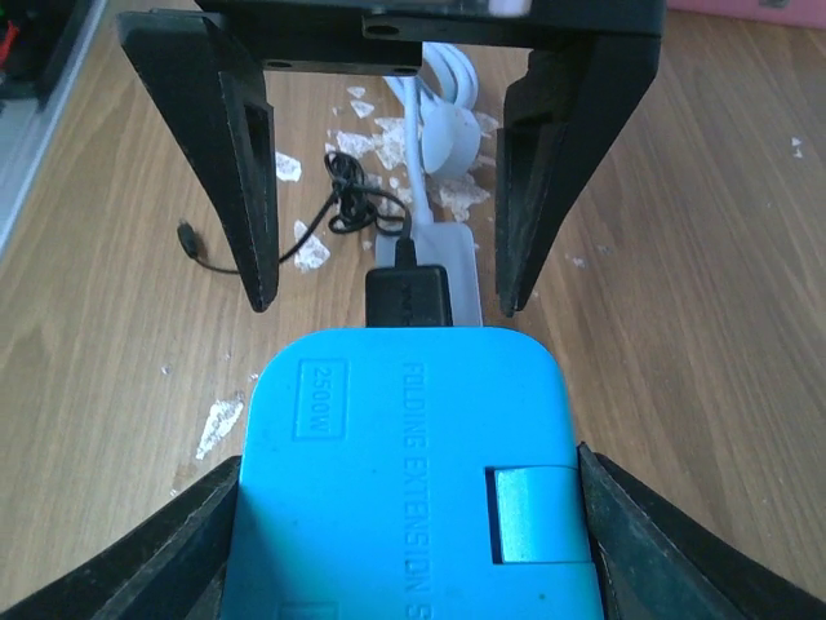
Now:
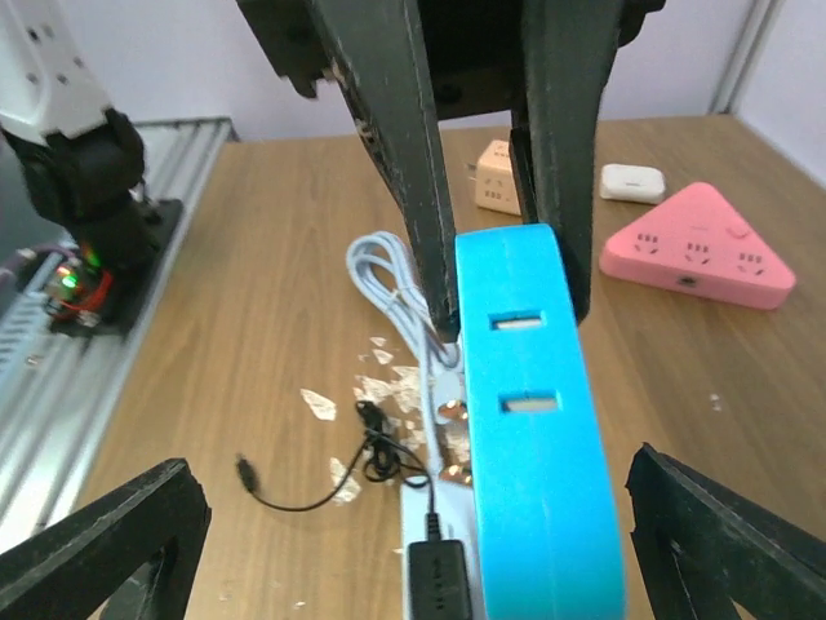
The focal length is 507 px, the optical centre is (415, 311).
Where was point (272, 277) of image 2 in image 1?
hidden
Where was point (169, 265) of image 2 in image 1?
[96, 19]
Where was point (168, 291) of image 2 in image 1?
[95, 47]
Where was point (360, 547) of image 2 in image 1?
[329, 315]
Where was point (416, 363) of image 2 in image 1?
[402, 111]
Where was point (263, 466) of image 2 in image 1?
[212, 234]
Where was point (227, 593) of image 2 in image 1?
[169, 366]
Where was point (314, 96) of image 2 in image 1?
out of view
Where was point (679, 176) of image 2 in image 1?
out of view
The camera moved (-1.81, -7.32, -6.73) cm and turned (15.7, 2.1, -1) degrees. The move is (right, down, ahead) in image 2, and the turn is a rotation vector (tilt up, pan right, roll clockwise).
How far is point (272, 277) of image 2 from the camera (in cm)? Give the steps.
Match in image 1: hidden, so can't triangulate
Estimated depth ≈ 47.3 cm
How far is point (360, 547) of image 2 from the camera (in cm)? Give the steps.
Match in image 1: (329, 315)
Lens distortion: small
With the camera's turn undone = (329, 315) rotated by (-15.7, -2.1, 1) degrees = (304, 457)
Shift in y = 457 - 547 = -90 px
Pixels from centre = 457 - 311 = 146 px
Depth = (focal length * move down - pixels from centre * move ahead) / shift = (507 * (-7.32) - 146 * (-6.73)) / (-90) = (-3711.24 - (-982.58)) / (-90) = -2728.66 / (-90) = 30.3 cm
